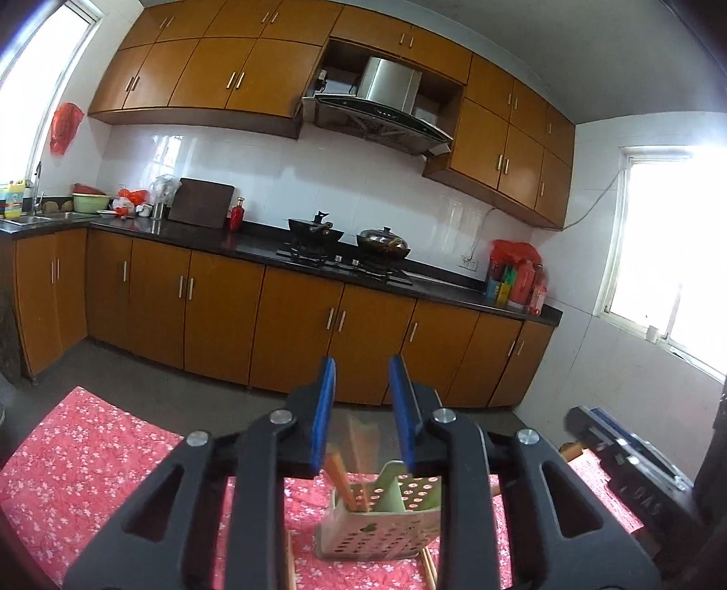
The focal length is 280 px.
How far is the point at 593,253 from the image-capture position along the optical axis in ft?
4.68

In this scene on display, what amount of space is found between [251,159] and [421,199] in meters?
1.18

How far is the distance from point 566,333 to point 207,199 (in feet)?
8.45

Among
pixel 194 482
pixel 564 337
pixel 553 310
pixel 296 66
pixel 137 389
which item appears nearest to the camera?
pixel 194 482

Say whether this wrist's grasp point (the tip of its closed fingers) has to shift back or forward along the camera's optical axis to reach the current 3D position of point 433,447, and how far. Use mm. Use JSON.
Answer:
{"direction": "back", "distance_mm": 62}

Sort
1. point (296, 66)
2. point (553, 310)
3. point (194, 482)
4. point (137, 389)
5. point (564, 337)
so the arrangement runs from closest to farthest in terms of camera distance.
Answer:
point (194, 482)
point (137, 389)
point (296, 66)
point (564, 337)
point (553, 310)

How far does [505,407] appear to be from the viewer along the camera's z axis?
6.209 ft

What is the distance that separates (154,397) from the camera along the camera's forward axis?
3.385 feet

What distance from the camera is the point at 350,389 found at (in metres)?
1.48

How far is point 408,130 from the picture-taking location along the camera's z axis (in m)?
1.33

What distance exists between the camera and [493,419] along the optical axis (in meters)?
1.72

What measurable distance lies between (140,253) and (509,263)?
2.37 m

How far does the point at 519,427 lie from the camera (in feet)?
5.44

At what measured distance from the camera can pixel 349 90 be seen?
1531 millimetres

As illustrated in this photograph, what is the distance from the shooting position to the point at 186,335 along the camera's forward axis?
1.21 m

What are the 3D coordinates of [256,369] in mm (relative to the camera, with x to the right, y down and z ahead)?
(-548, 380, 1343)

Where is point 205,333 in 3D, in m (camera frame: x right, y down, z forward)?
(-0.788, 0.188, 1.233)

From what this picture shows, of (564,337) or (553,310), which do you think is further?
(553,310)

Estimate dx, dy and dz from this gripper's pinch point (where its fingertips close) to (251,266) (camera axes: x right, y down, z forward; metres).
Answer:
(-0.509, -0.170, 1.070)

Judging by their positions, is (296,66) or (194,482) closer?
(194,482)

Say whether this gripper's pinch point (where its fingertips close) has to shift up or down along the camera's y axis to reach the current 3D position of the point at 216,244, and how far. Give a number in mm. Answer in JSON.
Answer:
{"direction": "up", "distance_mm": 279}

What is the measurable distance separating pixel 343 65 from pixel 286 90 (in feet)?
1.97

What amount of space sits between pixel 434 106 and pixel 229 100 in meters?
1.42

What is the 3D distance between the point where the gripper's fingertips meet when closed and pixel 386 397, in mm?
1525

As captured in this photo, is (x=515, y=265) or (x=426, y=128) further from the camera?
(x=515, y=265)

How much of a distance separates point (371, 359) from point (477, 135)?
1.49 metres

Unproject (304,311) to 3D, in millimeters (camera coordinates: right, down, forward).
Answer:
(-277, 72, 1307)
